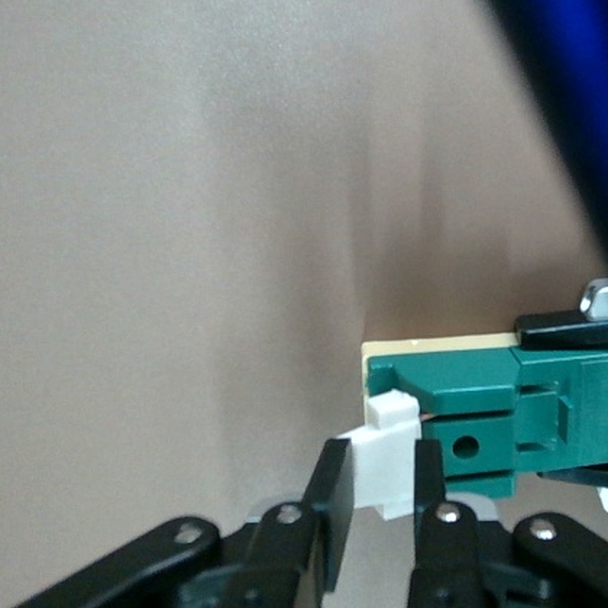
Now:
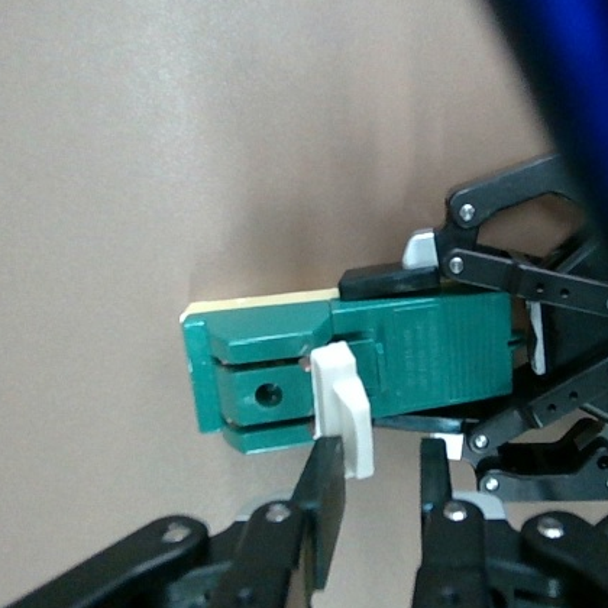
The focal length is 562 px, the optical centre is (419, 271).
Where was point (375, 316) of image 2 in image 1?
[563, 368]
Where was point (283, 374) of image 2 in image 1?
[481, 426]
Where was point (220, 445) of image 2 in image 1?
hidden
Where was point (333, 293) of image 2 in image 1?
[508, 339]
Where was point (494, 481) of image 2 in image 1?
out of view
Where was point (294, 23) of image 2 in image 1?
[492, 68]
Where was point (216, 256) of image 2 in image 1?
[393, 297]
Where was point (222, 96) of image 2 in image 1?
[415, 138]
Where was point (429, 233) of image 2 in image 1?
out of view
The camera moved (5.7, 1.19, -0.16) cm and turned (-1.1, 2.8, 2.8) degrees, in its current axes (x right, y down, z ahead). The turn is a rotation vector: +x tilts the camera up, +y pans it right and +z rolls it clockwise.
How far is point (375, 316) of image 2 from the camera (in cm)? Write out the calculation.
Same point in image 1: (563, 368)
Lens distortion: small
With the camera's turn undone = (563, 368) rotated by (1.1, -2.8, -2.8) degrees = (538, 350)
Shift in x = 538 − 375 = 163 px
Pixels from centre = 538 − 419 = 119 px
Depth = (focal length × move right − pixels from centre × move ahead) ÷ shift = (562 × 5.7 − 119 × (-0.16)) ÷ 163 = (3203.4 − (-19.04)) ÷ 163 = 3222.44 ÷ 163 = 19.8 cm
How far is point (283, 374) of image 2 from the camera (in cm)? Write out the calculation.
Same point in image 1: (481, 426)
Lens distortion: small
With the camera's turn undone = (481, 426) rotated by (1.1, -2.8, -2.8) degrees = (460, 411)
Shift in x = 460 − 283 = 177 px
Pixels from centre = 460 − 419 = 41 px
Depth = (focal length × move right − pixels from centre × move ahead) ÷ shift = (562 × 5.7 − 41 × (-0.16)) ÷ 177 = (3203.4 − (-6.56)) ÷ 177 = 3209.96 ÷ 177 = 18.1 cm
